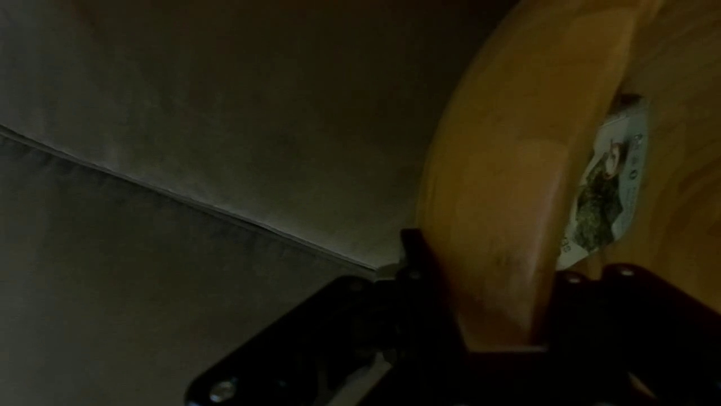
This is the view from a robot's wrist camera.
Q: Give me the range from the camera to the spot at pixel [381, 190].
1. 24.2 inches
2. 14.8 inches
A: 2
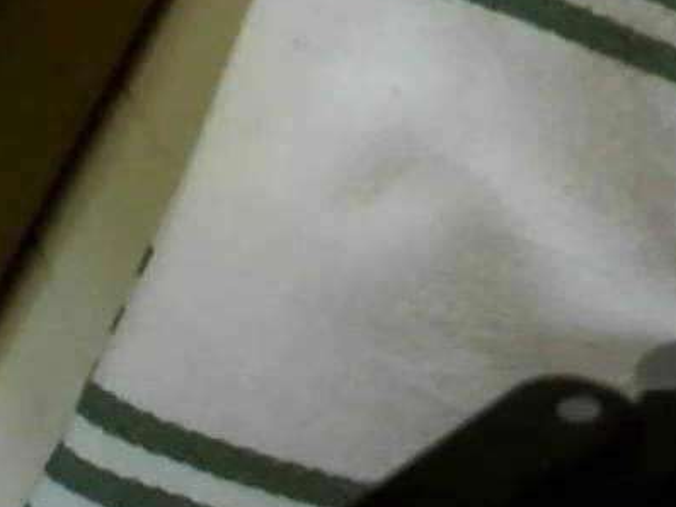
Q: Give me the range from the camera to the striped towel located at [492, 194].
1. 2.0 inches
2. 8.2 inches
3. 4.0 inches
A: 2
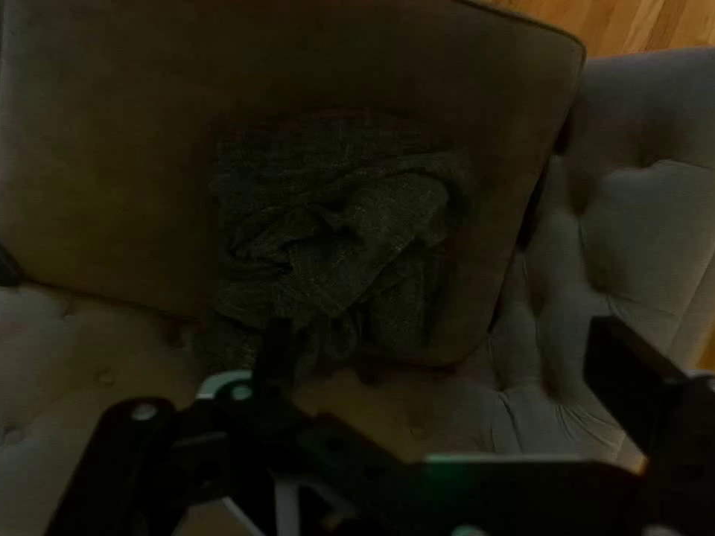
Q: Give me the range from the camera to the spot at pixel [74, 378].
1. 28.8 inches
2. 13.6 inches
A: 1
